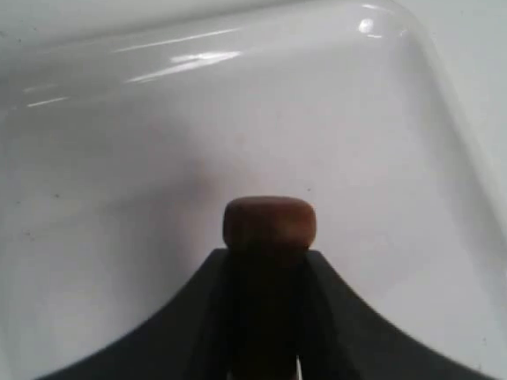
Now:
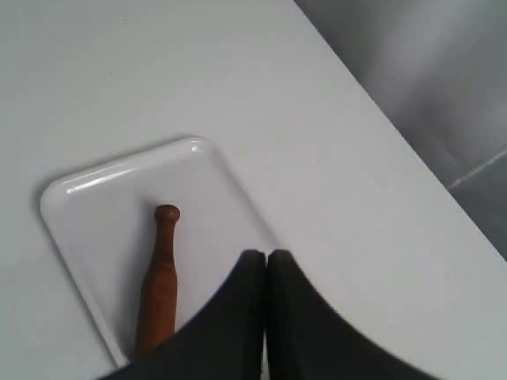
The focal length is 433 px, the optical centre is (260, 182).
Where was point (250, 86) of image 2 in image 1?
out of view
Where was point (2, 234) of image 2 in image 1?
out of view
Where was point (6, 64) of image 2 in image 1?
out of view
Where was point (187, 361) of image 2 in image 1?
on the gripper
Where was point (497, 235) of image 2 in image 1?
out of view
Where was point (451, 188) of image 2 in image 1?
out of view
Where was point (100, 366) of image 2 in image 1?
out of view
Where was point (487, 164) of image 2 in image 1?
out of view
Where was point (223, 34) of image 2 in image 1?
out of view
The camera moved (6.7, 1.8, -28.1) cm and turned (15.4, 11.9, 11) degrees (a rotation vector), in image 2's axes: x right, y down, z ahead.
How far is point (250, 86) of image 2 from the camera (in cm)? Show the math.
Match in image 1: out of view, so can't triangulate
Depth ≈ 57.4 cm
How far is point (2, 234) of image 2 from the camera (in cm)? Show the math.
Match in image 1: out of view, so can't triangulate
Depth ≈ 38.3 cm
